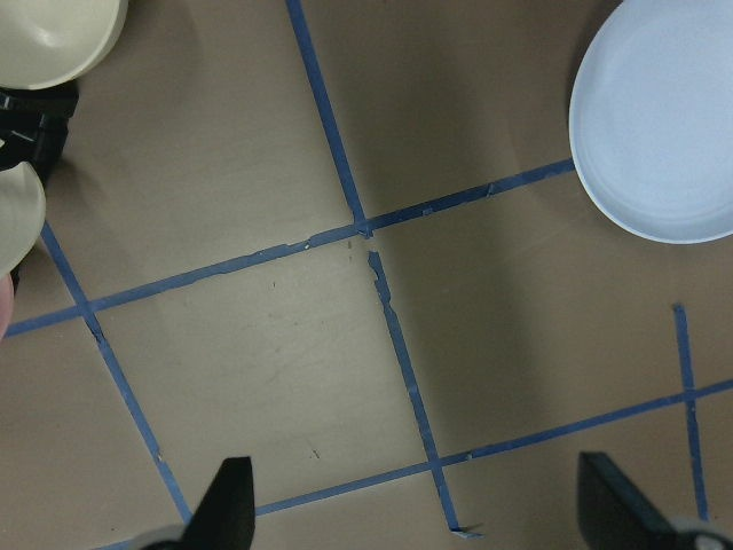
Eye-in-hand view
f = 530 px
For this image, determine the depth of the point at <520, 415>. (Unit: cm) 48.8 cm
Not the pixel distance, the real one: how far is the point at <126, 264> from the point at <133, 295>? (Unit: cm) 2.7 cm
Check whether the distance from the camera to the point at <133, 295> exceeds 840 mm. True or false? false
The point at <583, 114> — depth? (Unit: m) 0.392 m
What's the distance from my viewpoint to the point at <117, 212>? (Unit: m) 0.418 m
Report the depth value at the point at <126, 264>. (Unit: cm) 43.1 cm
